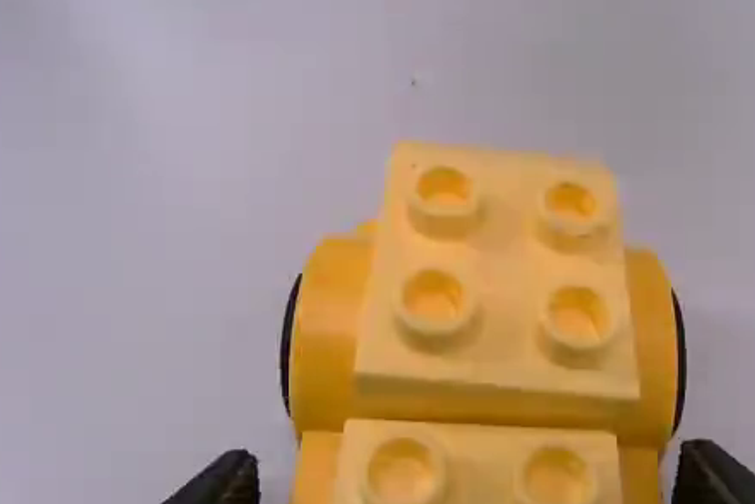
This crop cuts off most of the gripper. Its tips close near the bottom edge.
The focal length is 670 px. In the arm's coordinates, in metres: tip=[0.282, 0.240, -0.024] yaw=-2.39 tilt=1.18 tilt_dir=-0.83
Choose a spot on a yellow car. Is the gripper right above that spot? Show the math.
Yellow car: pixel (475, 472)
Going straight down, the gripper lands at: (473, 485)
Error right in the image ≈ 0.000 m
Error up in the image ≈ -0.006 m
Image right, in the arm's axes = (cos(yaw), sin(yaw)) = (cos(-2.39), sin(-2.39)) = (-0.731, -0.683)
Image up, in the arm's axes = (-sin(yaw), cos(yaw)) = (0.683, -0.731)
Move = error right · image right + error up · image up = 0.000 · (-0.731, -0.683) + (-0.006) · (0.683, -0.731) = (-0.004, 0.004) m
Target = tip + move = (0.282, 0.240) + (-0.004, 0.004) = (0.278, 0.244) m
Distance to move = √((-0.004)² + 0.004²) = 0.006 m
Lined up (within 0.02 m)? 0.006 < 0.02, so yes
